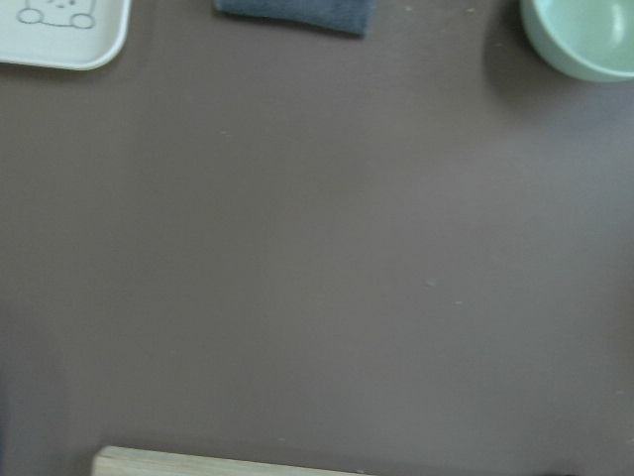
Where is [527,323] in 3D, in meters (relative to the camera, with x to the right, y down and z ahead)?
(0.162, 0.067, 0.353)

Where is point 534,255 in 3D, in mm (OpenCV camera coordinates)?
(169, 15, 355)

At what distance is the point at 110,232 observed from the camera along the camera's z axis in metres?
0.352

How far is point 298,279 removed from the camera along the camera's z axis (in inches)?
13.80

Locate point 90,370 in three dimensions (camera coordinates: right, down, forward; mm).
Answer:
(-172, 102, 347)

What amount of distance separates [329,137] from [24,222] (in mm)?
245

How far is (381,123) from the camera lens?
35.7 cm

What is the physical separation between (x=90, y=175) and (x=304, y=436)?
25.9cm

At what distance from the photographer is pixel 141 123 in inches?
13.98

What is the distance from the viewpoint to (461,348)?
13.82 inches

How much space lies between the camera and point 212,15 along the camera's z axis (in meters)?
0.359

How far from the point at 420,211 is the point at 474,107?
0.303 ft

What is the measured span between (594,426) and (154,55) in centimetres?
44.7

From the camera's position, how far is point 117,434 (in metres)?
0.346

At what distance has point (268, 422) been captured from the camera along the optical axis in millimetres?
347

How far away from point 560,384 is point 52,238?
0.407 metres

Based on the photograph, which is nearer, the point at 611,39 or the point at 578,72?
the point at 578,72

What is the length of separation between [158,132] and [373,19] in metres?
0.191

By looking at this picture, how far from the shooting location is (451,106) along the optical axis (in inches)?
14.11
